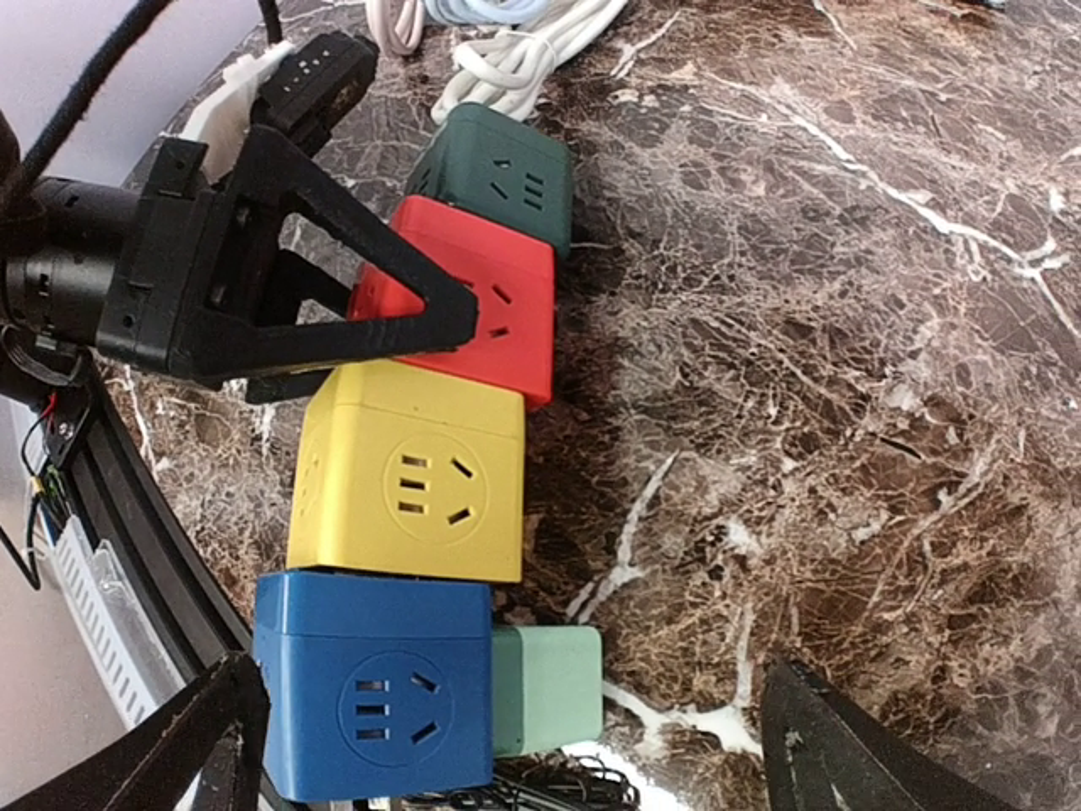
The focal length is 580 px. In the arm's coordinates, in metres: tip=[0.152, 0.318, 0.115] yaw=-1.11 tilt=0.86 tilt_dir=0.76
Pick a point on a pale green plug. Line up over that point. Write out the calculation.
Pale green plug: pixel (544, 686)
Spot straight below the gripper: (626, 657)
Error right in the picture ~ -0.019 m
Error up in the picture ~ -0.007 m
Picture right, in the arm's axes = (cos(yaw), sin(yaw)) = (cos(-1.11), sin(-1.11)) = (0.445, -0.896)
Picture up, in the arm's axes = (-sin(yaw), cos(yaw)) = (0.896, 0.445)
Move = error right * picture right + error up * picture up = -0.019 * (0.445, -0.896) + (-0.007) * (0.896, 0.445) = (-0.015, 0.014) m
Target = tip + move = (0.152, 0.318) + (-0.015, 0.014) = (0.137, 0.332) m
Distance to move = sqrt((-0.015)**2 + 0.014**2) = 0.021 m
Lined up to begin with (within 0.02 m)? 0.021 >= 0.02, so no
